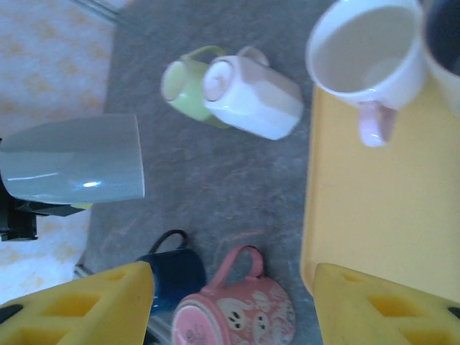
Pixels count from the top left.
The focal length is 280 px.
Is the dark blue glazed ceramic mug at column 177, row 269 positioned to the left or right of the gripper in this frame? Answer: left
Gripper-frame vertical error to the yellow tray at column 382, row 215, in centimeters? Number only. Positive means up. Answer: -8.8
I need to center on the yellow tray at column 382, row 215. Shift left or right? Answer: right
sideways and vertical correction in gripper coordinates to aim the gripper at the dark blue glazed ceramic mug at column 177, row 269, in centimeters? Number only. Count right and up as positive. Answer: (-8.1, -23.7)
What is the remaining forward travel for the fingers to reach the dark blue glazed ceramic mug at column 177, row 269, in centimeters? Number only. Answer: 23.6
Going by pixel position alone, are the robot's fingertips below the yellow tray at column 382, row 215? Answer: yes
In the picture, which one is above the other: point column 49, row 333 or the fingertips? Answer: the fingertips
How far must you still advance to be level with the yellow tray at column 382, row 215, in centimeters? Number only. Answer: 15.8
